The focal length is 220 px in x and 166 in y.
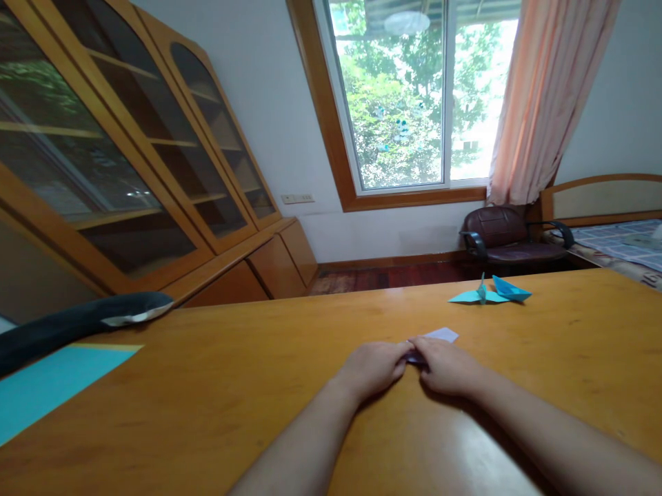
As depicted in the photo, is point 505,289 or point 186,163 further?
point 186,163

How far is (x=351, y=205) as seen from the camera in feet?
5.627

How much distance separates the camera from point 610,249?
2.941 ft

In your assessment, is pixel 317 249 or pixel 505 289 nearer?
pixel 505 289

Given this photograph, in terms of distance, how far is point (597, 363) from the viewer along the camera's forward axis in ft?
0.845

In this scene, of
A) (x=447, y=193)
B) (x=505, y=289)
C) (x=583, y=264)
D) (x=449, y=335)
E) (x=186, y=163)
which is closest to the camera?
(x=449, y=335)

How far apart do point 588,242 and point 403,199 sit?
4.365 feet

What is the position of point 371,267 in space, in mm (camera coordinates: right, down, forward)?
(375, 247, 1981)

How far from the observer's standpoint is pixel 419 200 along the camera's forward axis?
1643 millimetres

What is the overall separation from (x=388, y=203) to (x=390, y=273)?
0.797 meters

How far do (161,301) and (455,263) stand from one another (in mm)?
1806

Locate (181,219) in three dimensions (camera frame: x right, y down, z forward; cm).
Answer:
(-57.4, -15.4, 106.4)

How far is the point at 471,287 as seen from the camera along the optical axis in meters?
0.511

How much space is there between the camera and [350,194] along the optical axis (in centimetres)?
165.4

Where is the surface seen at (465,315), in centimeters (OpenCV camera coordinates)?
(30.7, 21.2, 44.0)

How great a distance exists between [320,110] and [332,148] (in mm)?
266

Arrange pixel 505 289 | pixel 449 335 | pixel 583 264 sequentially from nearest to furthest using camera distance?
pixel 449 335
pixel 505 289
pixel 583 264

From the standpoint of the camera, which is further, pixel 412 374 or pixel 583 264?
pixel 583 264

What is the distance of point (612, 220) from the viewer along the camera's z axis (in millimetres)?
1218

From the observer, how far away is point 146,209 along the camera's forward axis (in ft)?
3.522

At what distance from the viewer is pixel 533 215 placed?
52.34 inches

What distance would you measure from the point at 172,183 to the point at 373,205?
1168 mm

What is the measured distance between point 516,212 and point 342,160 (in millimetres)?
1426
